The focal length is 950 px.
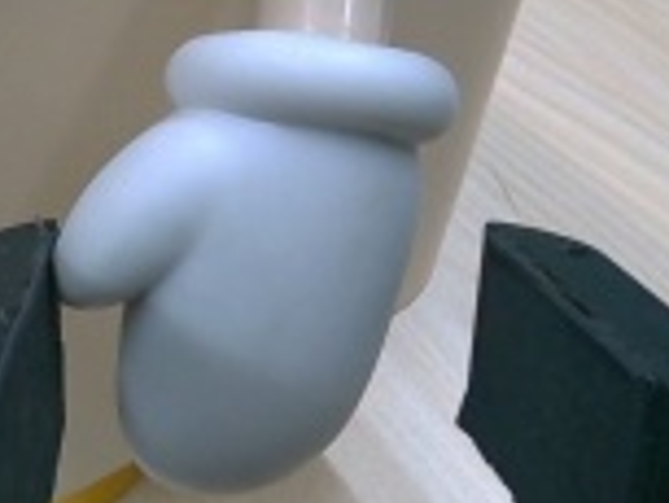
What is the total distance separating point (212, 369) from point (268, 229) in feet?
0.042

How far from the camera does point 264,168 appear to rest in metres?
0.074

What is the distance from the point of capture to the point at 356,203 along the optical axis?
76mm

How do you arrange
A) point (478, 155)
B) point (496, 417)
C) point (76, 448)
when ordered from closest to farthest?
point (496, 417)
point (76, 448)
point (478, 155)

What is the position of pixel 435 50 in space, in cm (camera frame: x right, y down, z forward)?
(1.7, -3.5, 17.1)

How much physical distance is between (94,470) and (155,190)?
144 mm

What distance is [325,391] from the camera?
80 millimetres

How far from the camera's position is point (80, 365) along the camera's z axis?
0.570ft

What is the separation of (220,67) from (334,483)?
23.5cm

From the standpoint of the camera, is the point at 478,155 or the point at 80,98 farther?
the point at 478,155

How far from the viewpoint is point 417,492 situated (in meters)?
0.294

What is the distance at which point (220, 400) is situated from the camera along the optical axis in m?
0.078

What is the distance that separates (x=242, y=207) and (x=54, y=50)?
0.036 meters

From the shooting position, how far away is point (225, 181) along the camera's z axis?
0.074 m

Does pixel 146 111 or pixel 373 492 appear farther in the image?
pixel 373 492

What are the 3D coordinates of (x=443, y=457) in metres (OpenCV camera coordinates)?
(0.032, 0.063, 0.302)

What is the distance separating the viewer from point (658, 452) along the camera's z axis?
77mm

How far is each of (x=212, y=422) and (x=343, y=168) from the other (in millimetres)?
24

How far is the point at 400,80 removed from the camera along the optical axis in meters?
0.074

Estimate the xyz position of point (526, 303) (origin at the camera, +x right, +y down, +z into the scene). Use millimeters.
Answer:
(18, 5, 94)

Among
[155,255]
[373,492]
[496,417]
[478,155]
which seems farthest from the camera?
[478,155]
